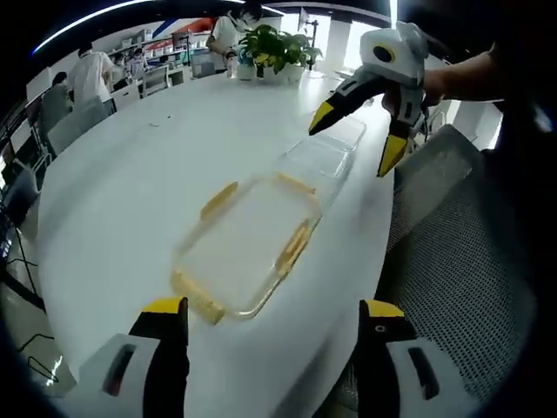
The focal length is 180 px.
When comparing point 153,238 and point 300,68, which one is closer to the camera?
point 153,238

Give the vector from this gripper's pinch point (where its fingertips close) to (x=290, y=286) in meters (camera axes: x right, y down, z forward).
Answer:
(0.016, 0.019, 0.047)

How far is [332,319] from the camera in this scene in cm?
15.2

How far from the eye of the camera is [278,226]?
214 mm

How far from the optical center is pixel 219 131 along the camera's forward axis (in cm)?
35.6

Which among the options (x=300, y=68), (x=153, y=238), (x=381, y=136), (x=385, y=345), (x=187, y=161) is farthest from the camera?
(x=300, y=68)

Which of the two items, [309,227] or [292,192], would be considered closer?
[309,227]

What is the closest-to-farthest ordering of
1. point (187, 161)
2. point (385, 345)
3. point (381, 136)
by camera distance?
point (385, 345), point (187, 161), point (381, 136)

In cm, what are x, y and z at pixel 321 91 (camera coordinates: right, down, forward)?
(21.5, -58.3, 71.1)

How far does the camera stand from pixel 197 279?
16.5 centimetres

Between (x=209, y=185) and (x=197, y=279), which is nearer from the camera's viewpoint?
(x=197, y=279)

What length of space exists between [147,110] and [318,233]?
75.6 cm

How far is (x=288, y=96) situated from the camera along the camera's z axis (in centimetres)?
58.2

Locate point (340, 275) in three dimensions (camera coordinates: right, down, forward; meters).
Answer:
(0.069, 0.064, 0.181)

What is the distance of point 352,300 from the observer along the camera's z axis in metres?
0.16

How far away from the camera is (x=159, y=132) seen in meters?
0.36

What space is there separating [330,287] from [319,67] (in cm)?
545.4

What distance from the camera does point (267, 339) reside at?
0.14m

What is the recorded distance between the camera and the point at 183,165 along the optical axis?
27.6 cm

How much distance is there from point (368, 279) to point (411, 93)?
0.754 feet

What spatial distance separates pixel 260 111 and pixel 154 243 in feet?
1.40

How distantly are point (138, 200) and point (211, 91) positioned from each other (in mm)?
642

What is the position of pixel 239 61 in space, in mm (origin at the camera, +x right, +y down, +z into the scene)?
(-192, -816, 711)

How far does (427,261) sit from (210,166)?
13.34 inches

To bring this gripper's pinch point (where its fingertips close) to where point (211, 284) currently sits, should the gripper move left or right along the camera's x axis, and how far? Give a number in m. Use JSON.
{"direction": "left", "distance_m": 0.060}

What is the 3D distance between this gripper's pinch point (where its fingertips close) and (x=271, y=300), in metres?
0.05

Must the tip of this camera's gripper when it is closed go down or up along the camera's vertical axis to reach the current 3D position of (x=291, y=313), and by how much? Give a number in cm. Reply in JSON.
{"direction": "down", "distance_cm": 4.1}
